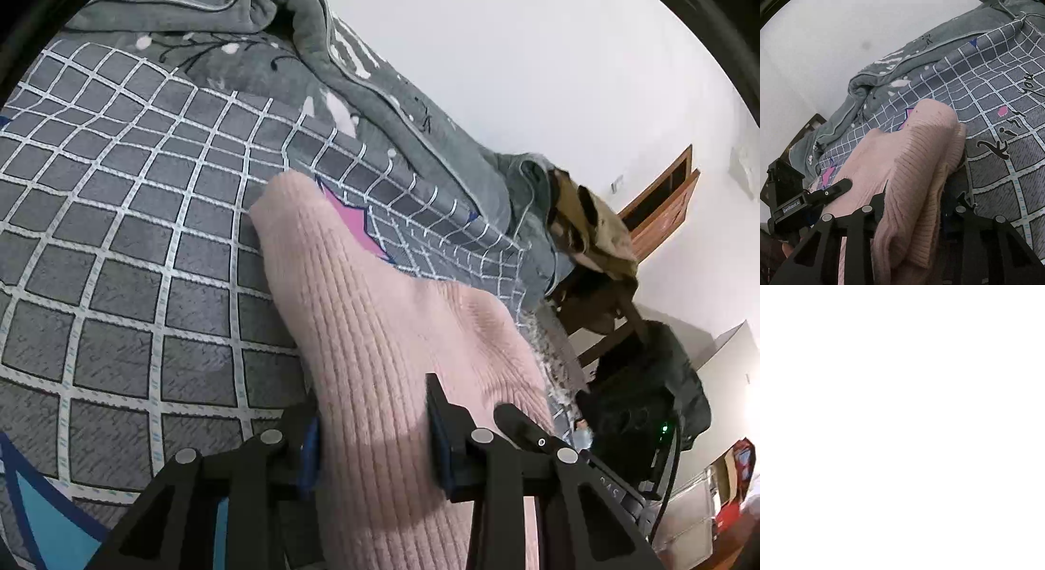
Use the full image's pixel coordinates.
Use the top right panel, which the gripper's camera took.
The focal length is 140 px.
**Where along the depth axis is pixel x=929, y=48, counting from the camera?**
324mm.

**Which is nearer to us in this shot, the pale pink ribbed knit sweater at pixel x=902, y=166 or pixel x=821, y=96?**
The pale pink ribbed knit sweater at pixel x=902, y=166.

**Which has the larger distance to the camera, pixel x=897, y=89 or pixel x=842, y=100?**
Pixel x=842, y=100.

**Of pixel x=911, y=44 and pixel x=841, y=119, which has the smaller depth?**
Pixel x=911, y=44.

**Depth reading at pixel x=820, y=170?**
733mm.

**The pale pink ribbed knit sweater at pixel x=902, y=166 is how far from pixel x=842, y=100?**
1111mm.

